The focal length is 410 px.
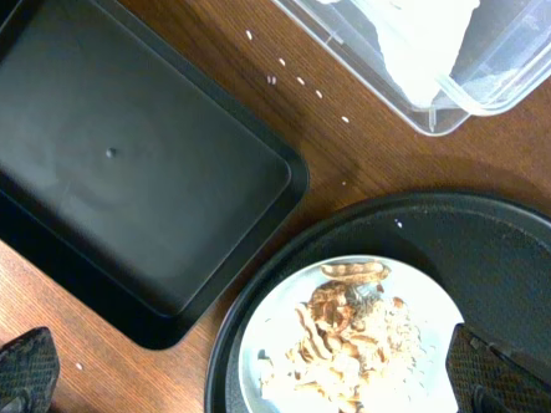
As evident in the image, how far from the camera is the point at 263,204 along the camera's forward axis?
330mm

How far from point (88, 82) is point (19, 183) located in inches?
3.99

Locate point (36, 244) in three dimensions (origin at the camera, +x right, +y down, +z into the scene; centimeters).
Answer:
(-19.1, 3.0, 31.2)

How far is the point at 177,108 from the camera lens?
31.6 cm

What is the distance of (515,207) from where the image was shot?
0.324 meters

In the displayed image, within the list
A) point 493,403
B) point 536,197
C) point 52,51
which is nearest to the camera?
point 493,403

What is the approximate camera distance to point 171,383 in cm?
34.9

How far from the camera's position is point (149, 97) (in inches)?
12.38

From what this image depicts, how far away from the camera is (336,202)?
13.10 inches

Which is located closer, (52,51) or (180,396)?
(52,51)

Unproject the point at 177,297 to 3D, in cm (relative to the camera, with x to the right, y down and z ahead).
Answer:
(-8.4, 7.7, 33.9)

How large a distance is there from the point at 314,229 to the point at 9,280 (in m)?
0.260

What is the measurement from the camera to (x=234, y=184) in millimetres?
327

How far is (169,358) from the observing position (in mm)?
346

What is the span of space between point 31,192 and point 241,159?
17.5 cm

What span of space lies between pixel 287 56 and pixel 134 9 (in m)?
0.124

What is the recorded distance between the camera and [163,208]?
327 millimetres

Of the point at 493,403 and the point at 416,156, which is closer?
the point at 493,403

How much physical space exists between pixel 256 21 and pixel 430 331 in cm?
28.6

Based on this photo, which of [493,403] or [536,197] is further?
[536,197]

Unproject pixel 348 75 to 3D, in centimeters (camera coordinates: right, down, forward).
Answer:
(5.7, -10.3, 31.9)

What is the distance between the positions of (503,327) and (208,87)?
12.41 inches

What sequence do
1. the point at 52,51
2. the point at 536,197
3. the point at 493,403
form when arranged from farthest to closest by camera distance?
the point at 536,197 → the point at 52,51 → the point at 493,403
